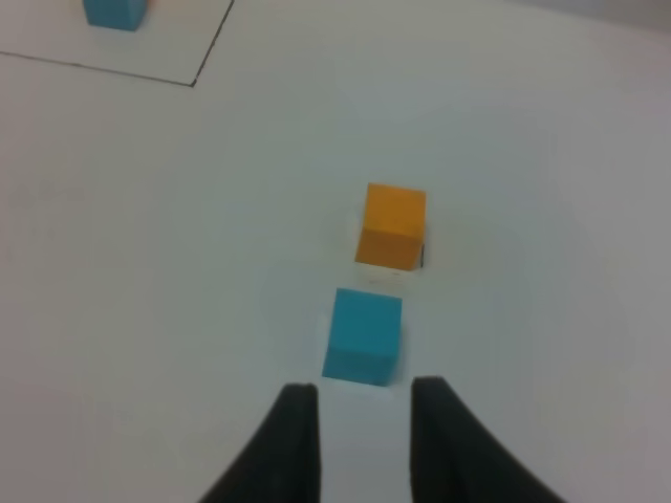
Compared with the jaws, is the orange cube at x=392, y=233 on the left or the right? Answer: Right, judging by the image.
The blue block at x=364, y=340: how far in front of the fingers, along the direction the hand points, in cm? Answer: Looks like 21.3 cm.
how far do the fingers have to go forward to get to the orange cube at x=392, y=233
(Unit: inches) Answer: 11.0 in more.
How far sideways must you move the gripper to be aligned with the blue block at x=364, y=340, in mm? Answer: From here, 19 mm to the right.
